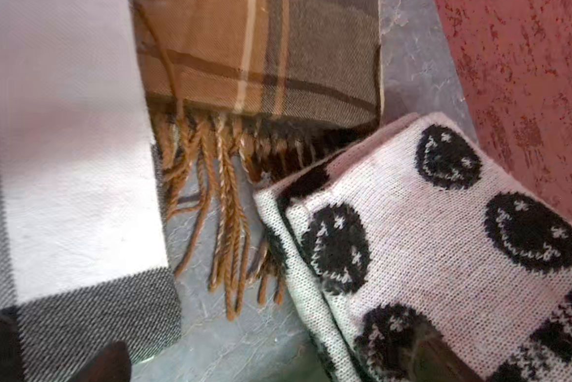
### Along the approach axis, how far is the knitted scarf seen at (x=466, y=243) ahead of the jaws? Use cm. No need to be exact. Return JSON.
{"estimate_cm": 13}

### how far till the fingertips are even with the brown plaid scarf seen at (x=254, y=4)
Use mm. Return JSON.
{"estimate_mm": 228}

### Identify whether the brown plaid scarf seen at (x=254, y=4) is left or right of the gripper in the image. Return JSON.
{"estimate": "left"}

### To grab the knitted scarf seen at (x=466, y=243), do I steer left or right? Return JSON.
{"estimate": "right"}

